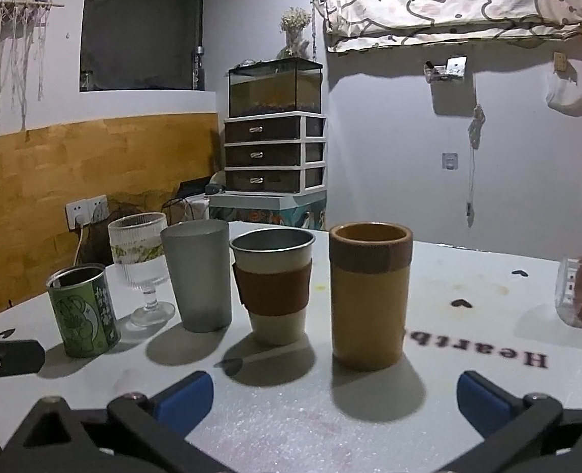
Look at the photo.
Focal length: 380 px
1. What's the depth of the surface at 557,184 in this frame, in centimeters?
96.5 cm
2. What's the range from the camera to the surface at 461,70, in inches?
40.7 in
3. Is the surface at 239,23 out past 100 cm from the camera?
Yes
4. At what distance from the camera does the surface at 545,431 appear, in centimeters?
5.9 cm
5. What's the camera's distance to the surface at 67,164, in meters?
1.080 m
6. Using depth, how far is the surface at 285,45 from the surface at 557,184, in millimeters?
1124 mm
